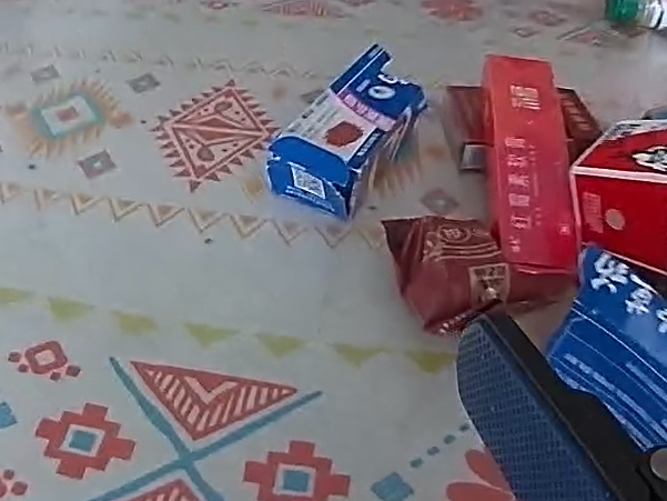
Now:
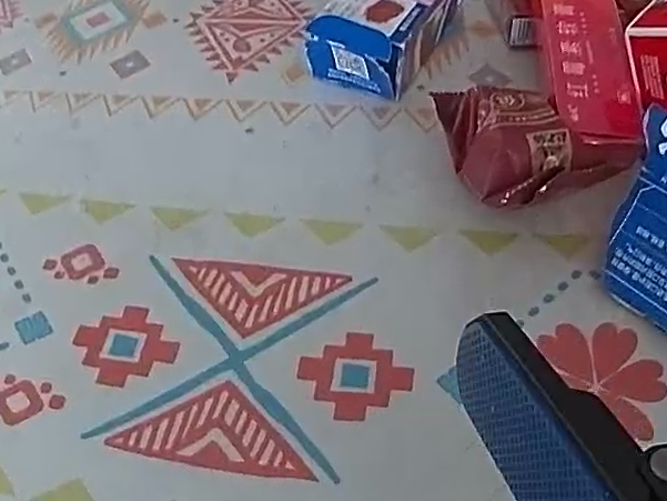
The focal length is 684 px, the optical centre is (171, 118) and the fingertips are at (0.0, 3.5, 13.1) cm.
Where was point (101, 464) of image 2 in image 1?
out of view
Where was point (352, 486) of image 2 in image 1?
out of view
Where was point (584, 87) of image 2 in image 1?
[527, 219]
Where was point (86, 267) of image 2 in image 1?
[49, 362]
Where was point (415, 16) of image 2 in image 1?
[373, 141]
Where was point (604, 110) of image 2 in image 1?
[544, 241]
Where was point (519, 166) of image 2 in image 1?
[459, 298]
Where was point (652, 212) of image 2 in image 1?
[581, 341]
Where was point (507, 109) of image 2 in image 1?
[453, 242]
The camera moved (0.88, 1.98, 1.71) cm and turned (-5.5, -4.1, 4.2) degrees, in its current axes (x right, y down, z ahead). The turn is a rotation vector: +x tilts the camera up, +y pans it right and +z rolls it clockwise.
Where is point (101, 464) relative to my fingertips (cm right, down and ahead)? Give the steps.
Same point in image 1: out of view, so can't triangulate
Estimated depth ≈ 19.3 cm
Right of the camera ≈ -2.2 cm
Down from the camera ≈ 10.8 cm
From the fingertips = (right, down, depth) - fingertips = (-2.2, 10.8, 19.3) - (0.0, 3.5, 13.1) = (-2.2, 7.3, 6.2) cm
If I closed now, would that point be between the fingertips? no
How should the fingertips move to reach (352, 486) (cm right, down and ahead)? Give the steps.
Same point in image 1: out of view, so can't triangulate
Estimated depth ≈ 17.5 cm
Right of the camera ≈ 5.3 cm
Down from the camera ≈ 10.8 cm
From the fingertips = (right, down, depth) - fingertips = (5.3, 10.8, 17.5) - (0.0, 3.5, 13.1) = (5.3, 7.3, 4.4) cm
If I closed now, would that point be between the fingertips? no
